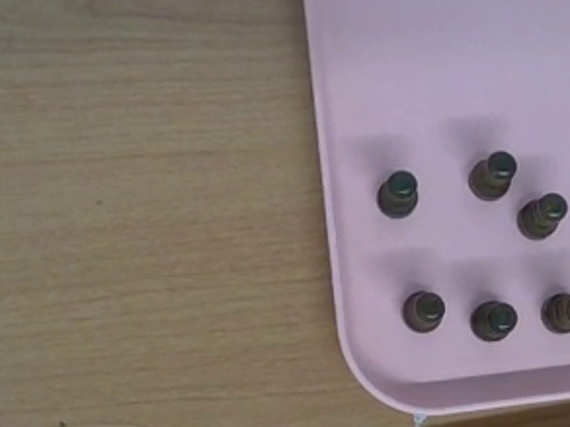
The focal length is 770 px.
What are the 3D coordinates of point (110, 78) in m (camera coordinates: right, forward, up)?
(-0.065, 0.311, 0.050)

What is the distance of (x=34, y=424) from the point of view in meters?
0.284

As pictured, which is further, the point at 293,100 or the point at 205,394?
the point at 293,100

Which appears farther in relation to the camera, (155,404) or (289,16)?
(289,16)

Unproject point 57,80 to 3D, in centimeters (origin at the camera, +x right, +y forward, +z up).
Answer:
(-8.4, 31.2, 4.9)

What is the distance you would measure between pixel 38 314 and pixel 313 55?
0.140 metres

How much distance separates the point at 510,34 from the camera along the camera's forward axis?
1.006ft

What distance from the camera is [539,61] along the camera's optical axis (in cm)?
30.4

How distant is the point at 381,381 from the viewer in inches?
10.94

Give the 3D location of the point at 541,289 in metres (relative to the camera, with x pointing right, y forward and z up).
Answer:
(0.099, 0.284, -0.029)

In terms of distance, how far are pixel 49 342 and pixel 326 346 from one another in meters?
0.100

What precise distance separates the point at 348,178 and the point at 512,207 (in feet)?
0.213

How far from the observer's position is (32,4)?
1.045 feet

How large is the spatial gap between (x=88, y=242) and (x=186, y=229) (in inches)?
1.40

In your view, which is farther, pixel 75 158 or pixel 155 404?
pixel 75 158

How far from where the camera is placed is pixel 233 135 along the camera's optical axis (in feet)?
0.998

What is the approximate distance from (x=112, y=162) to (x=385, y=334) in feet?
0.398

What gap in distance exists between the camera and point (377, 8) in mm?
311

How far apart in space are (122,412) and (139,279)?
4.9 cm

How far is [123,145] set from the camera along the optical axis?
1.001 ft

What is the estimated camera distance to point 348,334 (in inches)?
11.16
